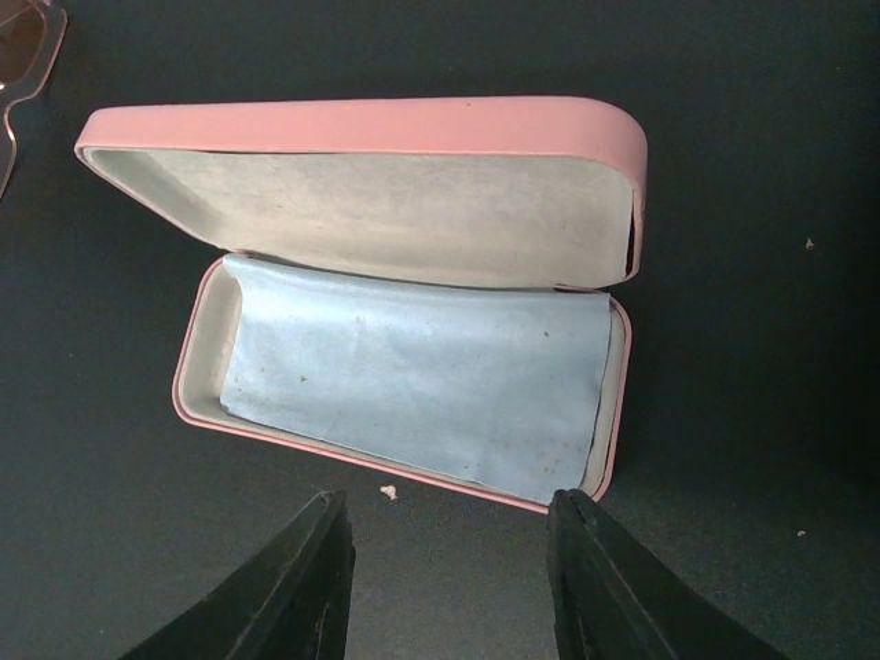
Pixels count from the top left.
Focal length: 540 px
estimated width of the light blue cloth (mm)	62
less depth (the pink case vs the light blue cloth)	pink case
